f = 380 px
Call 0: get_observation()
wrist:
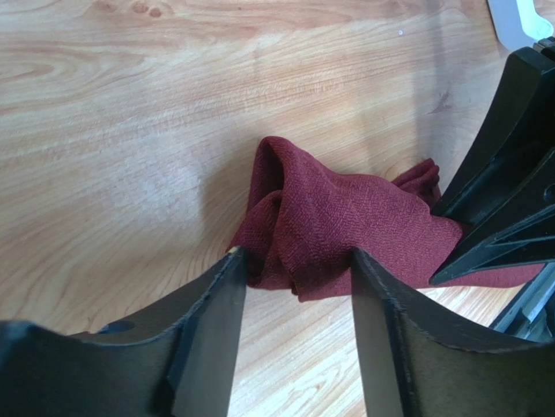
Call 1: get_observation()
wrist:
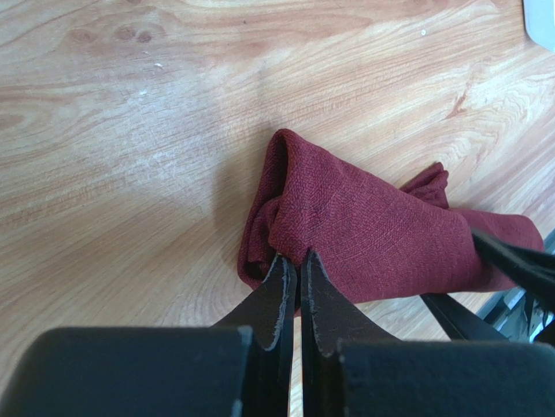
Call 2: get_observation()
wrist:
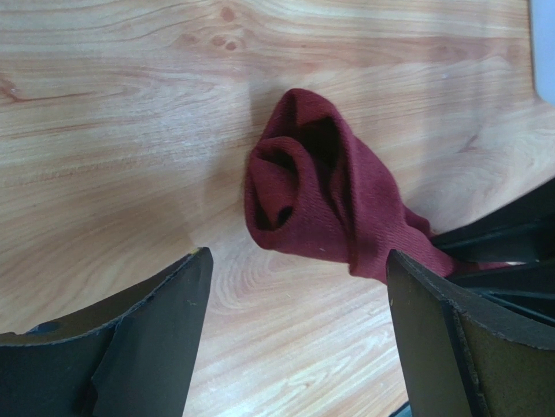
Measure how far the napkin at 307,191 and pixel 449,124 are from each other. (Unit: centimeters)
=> 14.9 cm
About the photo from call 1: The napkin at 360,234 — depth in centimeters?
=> 16.1 cm
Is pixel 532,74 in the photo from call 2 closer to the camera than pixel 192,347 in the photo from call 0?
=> nope
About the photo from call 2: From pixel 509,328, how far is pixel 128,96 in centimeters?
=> 13.2 cm
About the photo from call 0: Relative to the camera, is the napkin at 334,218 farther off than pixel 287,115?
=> nope
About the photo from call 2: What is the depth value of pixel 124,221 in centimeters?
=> 14.3 cm
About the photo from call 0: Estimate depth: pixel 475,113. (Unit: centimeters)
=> 27.5 cm
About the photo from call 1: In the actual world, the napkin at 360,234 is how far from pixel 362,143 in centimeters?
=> 4.9 cm
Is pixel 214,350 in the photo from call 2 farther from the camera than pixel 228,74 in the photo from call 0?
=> yep
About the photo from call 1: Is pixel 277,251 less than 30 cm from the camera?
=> yep
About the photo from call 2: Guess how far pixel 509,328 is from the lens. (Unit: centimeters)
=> 7.3 cm
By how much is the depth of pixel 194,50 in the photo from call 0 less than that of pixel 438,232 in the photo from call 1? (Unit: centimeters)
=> 4.5 cm
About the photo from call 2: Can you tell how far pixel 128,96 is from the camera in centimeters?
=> 13.3 cm
